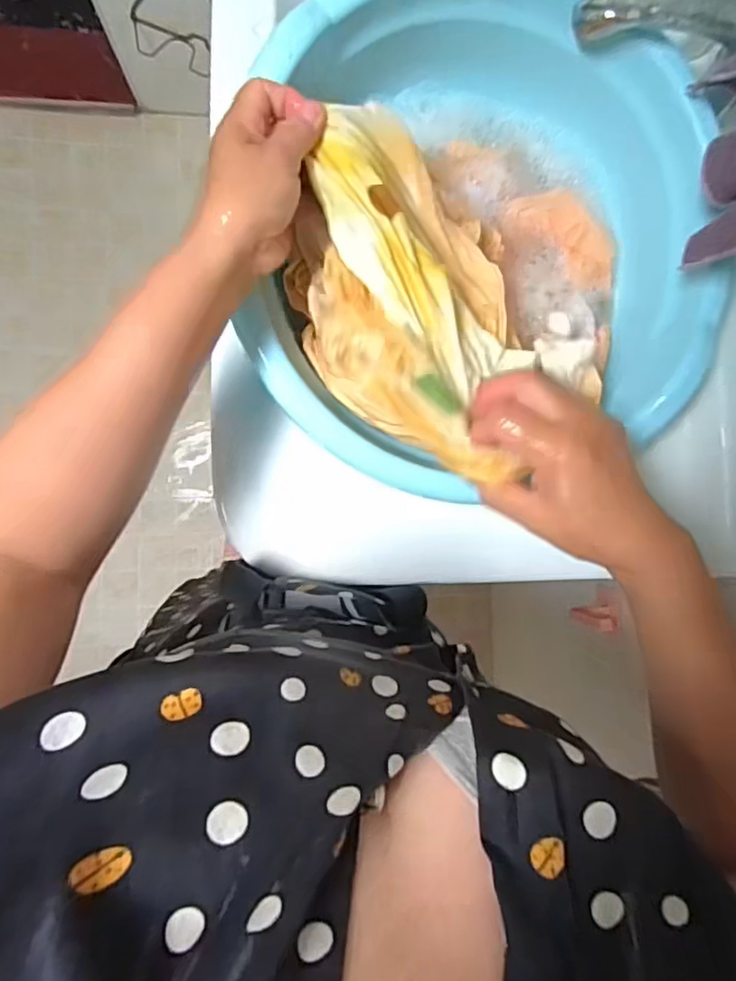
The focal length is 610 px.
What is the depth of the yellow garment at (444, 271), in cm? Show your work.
Edges: (295, 223), (607, 360)
Physical span: about 22.7 cm
Span in the image = sqrt((607 - 295)^2 + (360 - 223)^2) = 341 px
Depth = focal length * physical span / span in the image = 610 * 22.7 / 341 = 40.6 cm
